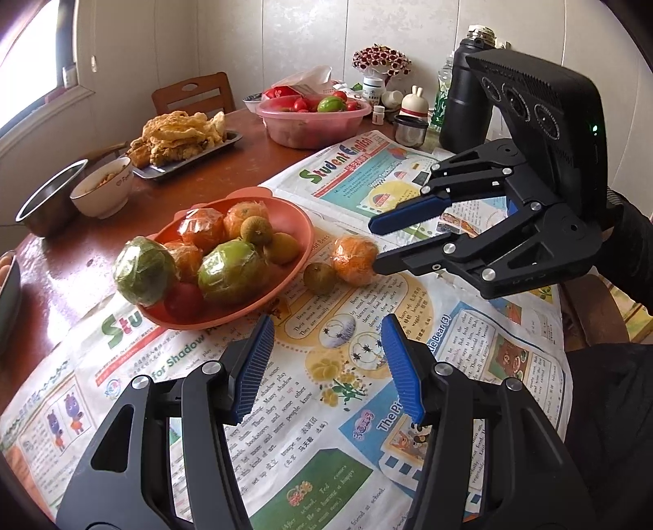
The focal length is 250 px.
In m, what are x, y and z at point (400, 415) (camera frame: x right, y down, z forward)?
(0.044, 0.093, 0.125)

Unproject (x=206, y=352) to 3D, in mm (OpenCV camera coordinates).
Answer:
(-81, 62, 147)

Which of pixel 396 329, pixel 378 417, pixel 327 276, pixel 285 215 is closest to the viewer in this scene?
pixel 396 329

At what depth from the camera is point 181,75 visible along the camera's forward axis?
2.940ft

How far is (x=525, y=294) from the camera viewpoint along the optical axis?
192 millimetres

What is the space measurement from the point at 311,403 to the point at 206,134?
45.4 cm

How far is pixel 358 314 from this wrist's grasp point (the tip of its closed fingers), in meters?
0.05

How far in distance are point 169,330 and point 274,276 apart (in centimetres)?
9.4

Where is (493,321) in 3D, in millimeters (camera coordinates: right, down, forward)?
(136, 50, 169)

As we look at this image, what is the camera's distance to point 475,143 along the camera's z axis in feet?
1.35

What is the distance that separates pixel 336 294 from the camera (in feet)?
0.62

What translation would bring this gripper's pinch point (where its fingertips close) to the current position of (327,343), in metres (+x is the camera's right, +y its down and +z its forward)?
(0.001, 0.020, 0.029)

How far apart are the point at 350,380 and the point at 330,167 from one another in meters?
0.28

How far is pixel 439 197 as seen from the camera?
15.6 cm

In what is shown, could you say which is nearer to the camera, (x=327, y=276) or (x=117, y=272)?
(x=117, y=272)

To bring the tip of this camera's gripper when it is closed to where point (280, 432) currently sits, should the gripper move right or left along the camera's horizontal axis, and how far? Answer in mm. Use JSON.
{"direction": "left", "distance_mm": 26}

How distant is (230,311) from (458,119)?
20.20 inches

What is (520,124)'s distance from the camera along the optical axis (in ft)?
0.31

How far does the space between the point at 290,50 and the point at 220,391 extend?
3.774 feet

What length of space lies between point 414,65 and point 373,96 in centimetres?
28.9

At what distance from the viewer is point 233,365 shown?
80 millimetres

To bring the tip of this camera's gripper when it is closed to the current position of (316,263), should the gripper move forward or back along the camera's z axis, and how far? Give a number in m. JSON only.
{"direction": "forward", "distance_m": 0.052}

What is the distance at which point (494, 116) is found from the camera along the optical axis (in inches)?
22.80

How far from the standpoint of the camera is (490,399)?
0.200 ft

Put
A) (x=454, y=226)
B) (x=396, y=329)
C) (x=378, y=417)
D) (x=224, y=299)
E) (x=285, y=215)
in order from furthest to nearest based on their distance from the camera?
(x=454, y=226) > (x=285, y=215) > (x=224, y=299) > (x=378, y=417) > (x=396, y=329)

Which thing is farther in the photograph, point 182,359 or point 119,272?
point 182,359

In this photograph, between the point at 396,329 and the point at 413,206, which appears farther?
the point at 413,206
